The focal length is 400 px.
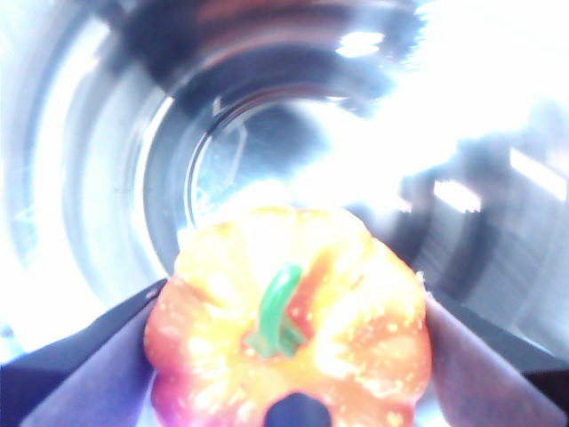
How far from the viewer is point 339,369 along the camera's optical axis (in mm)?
94

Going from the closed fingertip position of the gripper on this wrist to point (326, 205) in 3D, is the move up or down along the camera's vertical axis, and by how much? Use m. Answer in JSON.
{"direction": "up", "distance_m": 0.030}

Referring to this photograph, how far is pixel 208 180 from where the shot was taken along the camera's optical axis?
0.859 feet

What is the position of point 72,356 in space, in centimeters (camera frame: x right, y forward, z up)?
(-4.7, 8.7, -3.1)

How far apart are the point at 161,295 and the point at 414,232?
0.596 feet

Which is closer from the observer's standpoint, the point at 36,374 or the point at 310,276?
the point at 36,374

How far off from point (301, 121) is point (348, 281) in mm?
178

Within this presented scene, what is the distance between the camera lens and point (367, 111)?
25.4 centimetres

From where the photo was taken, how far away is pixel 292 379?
3.64 inches

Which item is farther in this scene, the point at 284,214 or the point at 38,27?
the point at 38,27

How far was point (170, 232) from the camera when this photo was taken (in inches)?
9.91

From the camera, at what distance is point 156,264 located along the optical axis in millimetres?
243

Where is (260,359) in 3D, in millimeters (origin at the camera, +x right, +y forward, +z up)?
(-7, 96, -35)

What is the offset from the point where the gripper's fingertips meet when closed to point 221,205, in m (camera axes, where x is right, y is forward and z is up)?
(-0.046, 0.128, 0.030)

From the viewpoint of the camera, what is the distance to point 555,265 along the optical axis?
0.610 ft

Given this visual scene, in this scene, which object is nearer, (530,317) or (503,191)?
(530,317)

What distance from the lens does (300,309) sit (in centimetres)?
10.0

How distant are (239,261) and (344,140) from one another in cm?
17.6

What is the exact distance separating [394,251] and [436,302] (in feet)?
0.461

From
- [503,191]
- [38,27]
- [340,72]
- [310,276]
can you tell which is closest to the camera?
[310,276]

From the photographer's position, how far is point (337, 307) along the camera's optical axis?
0.324ft

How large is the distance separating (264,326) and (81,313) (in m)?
0.143

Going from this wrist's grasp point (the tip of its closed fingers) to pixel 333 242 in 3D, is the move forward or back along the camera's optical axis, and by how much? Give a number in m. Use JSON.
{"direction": "back", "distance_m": 0.030}

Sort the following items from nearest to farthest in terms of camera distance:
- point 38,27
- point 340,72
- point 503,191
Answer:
point 38,27, point 503,191, point 340,72

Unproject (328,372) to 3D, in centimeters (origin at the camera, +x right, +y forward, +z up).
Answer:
(0.9, 9.3, -3.7)

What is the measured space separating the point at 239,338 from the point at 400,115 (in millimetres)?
191

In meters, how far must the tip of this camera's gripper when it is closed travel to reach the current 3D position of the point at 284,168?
0.139
